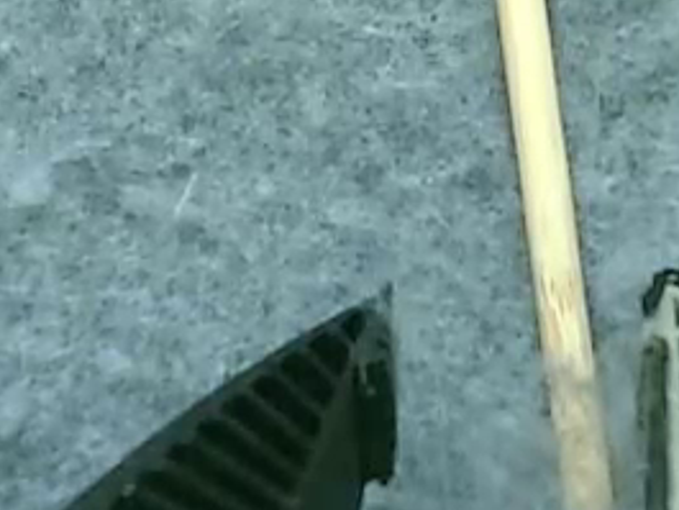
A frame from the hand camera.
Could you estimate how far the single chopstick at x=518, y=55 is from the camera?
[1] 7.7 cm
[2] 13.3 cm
[2]
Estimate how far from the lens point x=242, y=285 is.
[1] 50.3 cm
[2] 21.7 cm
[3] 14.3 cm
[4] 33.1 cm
[3]
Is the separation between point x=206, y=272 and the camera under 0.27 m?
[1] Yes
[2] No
[1]
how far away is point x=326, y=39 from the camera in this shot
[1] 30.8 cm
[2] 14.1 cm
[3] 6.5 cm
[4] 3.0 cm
[2]
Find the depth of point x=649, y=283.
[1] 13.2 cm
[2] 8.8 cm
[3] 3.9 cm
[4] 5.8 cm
[1]
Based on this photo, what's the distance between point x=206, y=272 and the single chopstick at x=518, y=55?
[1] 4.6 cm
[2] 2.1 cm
[1]
